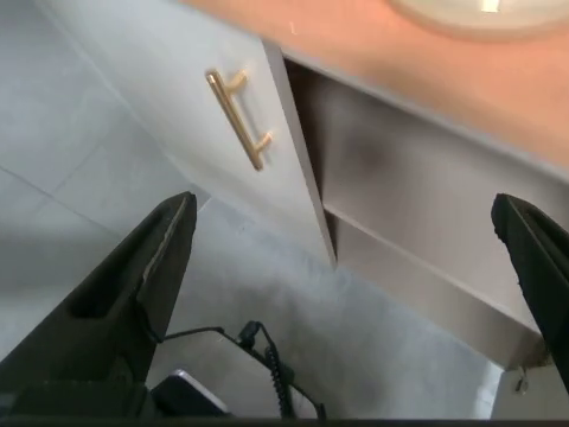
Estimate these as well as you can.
the brass handle located at <237, 119> to point <493, 165> dist: 0.383 metres
the brass handle located at <237, 119> distance to camera: 0.358 metres
point <13, 252> depth from viewpoint: 0.725 metres
sensor-to-point <127, 20> distance: 0.342 metres
